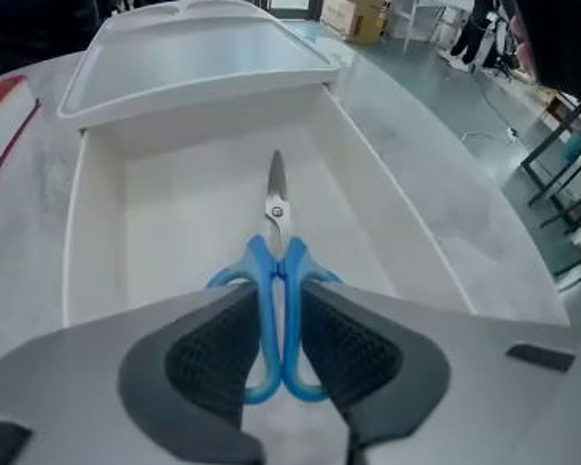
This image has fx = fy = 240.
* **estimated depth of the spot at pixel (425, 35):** 2.461 metres
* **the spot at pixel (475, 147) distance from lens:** 1.582 metres
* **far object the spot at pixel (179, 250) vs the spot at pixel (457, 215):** the spot at pixel (457, 215)
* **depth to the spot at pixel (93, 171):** 0.110 metres
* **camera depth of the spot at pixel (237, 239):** 0.150 metres
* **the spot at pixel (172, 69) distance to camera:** 0.130 metres
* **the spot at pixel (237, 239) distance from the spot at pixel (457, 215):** 0.195 metres
